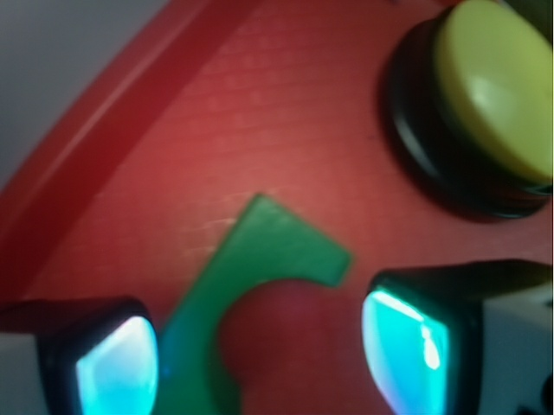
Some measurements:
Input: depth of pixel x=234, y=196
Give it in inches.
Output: 3.7
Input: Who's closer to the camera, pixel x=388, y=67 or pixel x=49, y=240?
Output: pixel x=49, y=240
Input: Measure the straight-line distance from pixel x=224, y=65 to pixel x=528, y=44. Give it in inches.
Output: 3.9
